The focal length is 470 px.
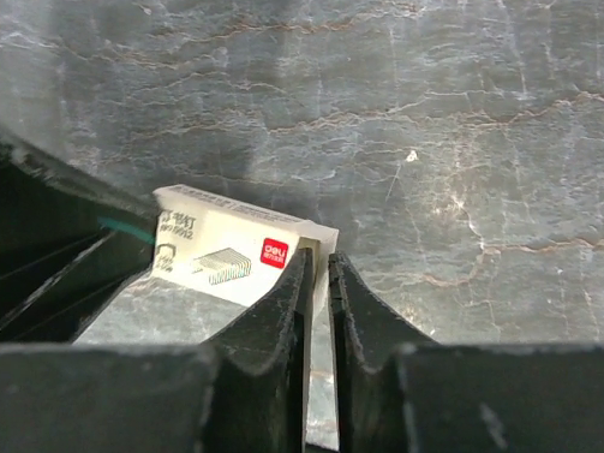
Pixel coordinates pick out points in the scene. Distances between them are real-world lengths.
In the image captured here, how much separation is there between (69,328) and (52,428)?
11.8 cm

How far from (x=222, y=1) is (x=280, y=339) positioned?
0.12 meters

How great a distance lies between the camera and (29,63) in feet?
0.56

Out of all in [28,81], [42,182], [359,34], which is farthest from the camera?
[28,81]

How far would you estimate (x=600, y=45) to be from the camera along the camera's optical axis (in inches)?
5.61

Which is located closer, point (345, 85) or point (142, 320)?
point (345, 85)

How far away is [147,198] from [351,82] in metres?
0.09

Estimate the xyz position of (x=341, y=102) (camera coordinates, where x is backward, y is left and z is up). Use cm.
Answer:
(-15.9, -1.4, 4.2)

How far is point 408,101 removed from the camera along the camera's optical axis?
0.512 feet

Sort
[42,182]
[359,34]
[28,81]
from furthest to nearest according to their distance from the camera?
[28,81] → [359,34] → [42,182]

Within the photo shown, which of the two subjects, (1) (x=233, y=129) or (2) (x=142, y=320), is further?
(2) (x=142, y=320)

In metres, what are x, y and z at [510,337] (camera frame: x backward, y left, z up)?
(-0.173, -0.078, -0.041)

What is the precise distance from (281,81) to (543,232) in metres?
0.11

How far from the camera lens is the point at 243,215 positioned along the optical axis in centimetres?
15.6

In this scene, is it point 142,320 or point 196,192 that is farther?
point 142,320

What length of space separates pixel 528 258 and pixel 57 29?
0.19m

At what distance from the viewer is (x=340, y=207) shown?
0.17m

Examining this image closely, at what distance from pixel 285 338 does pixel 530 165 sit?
115 mm

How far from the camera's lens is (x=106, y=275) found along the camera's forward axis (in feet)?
0.48

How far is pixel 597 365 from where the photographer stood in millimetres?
33

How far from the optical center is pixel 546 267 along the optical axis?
164 millimetres

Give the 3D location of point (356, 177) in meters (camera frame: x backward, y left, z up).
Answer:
(-0.165, -0.019, 0.018)

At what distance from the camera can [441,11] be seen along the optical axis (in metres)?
0.15
